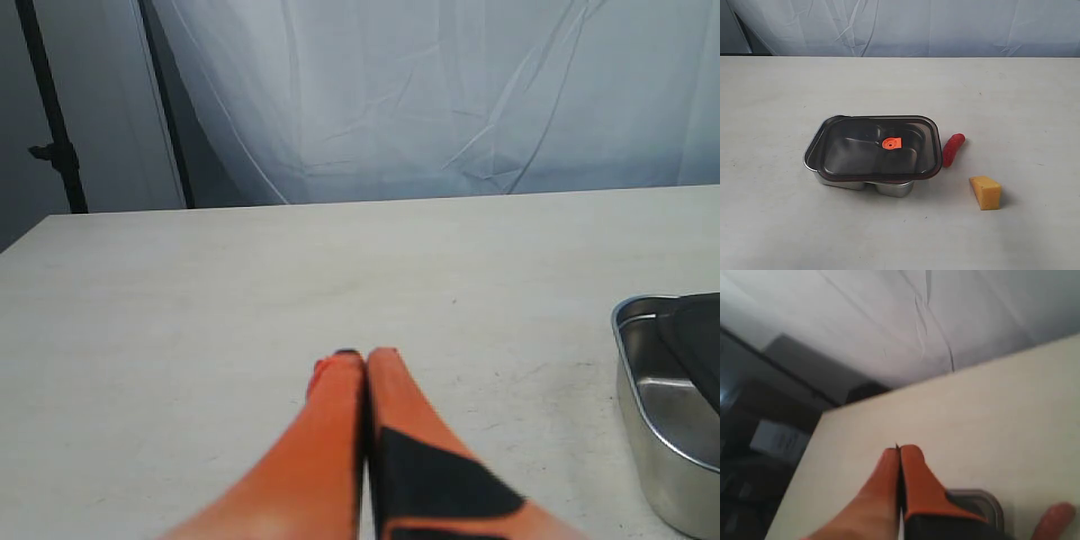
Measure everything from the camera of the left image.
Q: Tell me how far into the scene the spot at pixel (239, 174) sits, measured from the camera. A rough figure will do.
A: approx. 31 inches
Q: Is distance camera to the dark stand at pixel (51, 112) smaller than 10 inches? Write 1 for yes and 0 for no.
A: 0
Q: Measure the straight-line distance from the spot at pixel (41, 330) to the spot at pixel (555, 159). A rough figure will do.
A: approx. 24 inches
